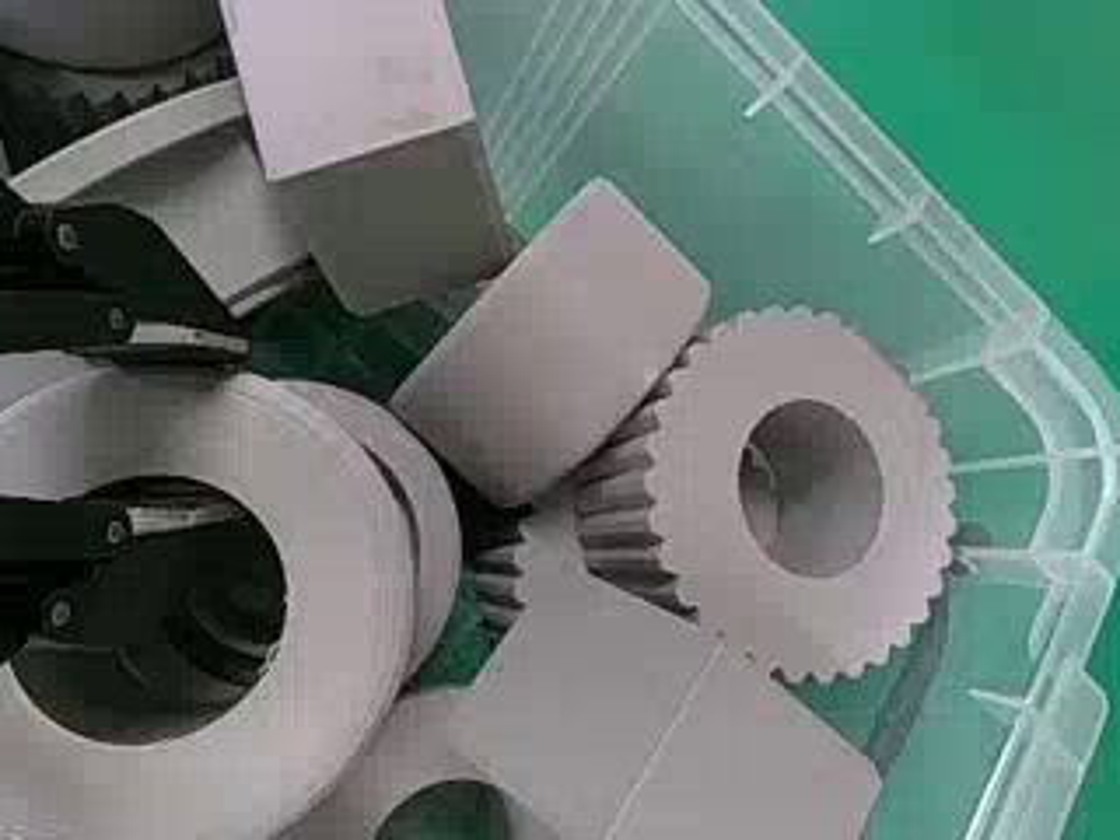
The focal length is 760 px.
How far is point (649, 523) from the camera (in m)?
0.193
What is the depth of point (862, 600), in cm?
21.1
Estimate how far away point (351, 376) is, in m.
0.274
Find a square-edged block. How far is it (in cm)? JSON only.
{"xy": [568, 708], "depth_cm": 15.8}
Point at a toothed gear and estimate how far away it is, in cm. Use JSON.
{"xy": [677, 526], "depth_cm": 19.5}
